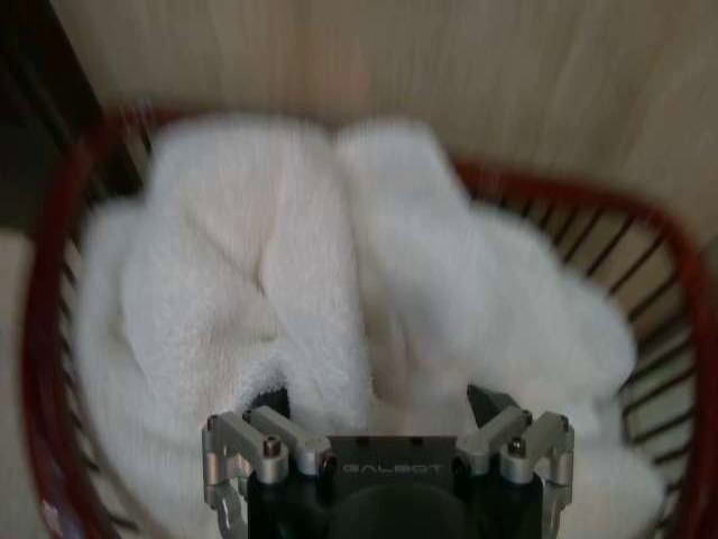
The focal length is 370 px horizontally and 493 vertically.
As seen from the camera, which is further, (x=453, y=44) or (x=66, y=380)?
(x=453, y=44)

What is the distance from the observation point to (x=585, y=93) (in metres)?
0.26

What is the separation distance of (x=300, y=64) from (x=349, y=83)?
0.04 m

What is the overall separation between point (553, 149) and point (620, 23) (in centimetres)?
7.6

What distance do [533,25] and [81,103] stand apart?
32.7 centimetres

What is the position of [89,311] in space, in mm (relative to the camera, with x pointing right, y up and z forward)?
(-166, -17, 216)

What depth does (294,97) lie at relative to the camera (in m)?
0.27

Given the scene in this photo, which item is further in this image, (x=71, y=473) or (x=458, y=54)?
(x=458, y=54)

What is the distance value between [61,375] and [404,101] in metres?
0.25

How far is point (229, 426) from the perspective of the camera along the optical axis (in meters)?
0.14

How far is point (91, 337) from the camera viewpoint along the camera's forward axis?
21.1 centimetres

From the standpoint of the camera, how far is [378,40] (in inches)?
9.49

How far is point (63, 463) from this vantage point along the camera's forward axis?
0.563 ft

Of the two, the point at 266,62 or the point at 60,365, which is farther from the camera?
the point at 266,62

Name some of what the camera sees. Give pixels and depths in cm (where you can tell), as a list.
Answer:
- hamper [46, 338]: 19.1 cm
- towel [336, 258]

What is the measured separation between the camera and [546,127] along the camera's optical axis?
275mm

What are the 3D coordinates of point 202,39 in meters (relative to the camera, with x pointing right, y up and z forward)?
(-0.111, 0.121, 0.246)

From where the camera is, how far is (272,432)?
0.461ft
